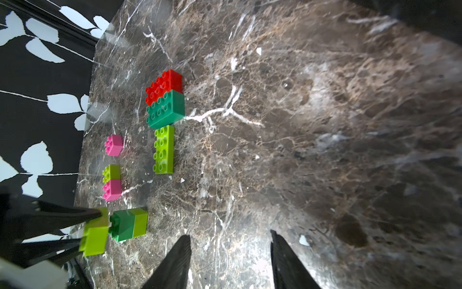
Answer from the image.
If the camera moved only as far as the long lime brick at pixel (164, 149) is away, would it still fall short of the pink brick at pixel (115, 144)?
Yes.
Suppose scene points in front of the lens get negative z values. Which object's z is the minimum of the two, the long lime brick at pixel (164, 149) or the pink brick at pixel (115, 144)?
The pink brick.
